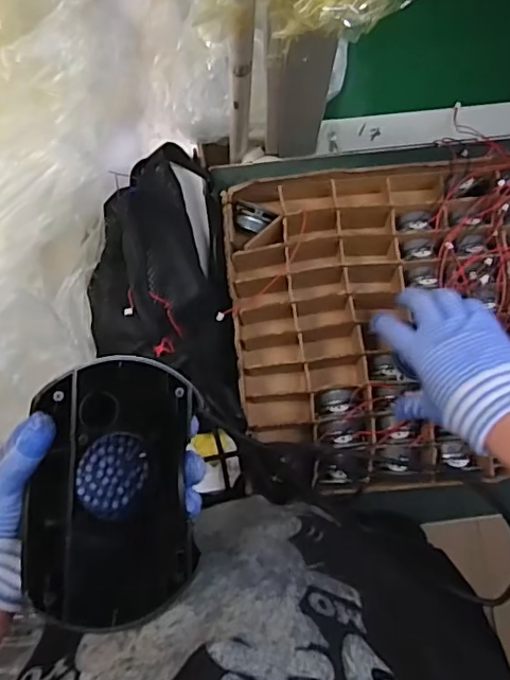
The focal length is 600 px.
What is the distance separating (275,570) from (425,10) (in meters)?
0.844

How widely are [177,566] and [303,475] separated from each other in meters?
0.251

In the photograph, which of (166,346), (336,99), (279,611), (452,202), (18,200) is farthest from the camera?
(336,99)

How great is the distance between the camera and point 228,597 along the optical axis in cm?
34.6

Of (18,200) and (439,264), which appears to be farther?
(439,264)

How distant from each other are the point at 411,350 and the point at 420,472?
15.2cm

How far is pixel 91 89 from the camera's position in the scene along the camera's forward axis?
0.593m

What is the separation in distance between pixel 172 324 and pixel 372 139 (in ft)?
1.059

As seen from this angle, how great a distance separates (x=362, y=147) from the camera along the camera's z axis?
0.658 metres

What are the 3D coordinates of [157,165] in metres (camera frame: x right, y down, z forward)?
(-0.099, -0.179, 0.588)

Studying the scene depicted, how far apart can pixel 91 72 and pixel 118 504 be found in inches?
16.83

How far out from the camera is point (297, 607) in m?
0.347

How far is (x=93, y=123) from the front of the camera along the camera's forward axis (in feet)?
1.948

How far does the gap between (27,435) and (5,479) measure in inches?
1.21

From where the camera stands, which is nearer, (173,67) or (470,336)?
(470,336)

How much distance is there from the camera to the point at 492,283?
60.4 cm

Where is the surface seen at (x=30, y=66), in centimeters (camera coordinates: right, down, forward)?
(-21.8, -26.7, 55.3)

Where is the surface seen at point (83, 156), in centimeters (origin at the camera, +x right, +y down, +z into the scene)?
(-14.1, -15.3, 47.8)

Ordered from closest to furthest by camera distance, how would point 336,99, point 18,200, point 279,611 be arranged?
point 279,611 < point 18,200 < point 336,99

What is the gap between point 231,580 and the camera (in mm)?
357

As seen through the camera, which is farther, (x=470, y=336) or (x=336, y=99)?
(x=336, y=99)

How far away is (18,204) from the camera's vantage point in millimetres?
466

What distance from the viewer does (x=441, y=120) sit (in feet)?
2.127
